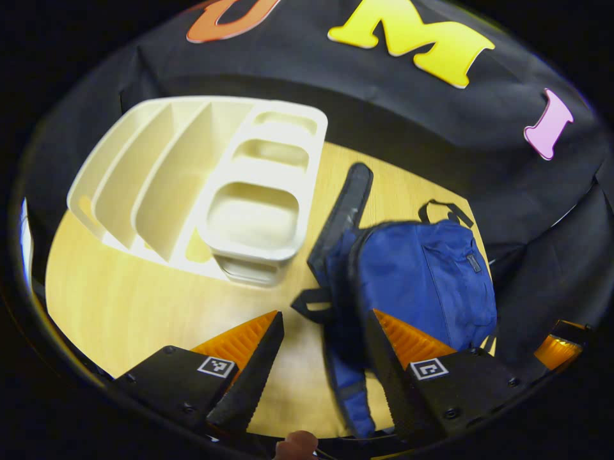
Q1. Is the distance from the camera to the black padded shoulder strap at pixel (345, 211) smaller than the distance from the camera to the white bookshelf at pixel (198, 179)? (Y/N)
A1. N

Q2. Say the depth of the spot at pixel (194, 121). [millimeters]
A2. 212 mm

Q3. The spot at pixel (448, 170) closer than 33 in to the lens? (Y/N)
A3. Y

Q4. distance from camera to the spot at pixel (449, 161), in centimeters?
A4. 46.0 cm

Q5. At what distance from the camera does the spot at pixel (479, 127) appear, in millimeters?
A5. 317 mm

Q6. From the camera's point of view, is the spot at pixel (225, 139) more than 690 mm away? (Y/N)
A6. N

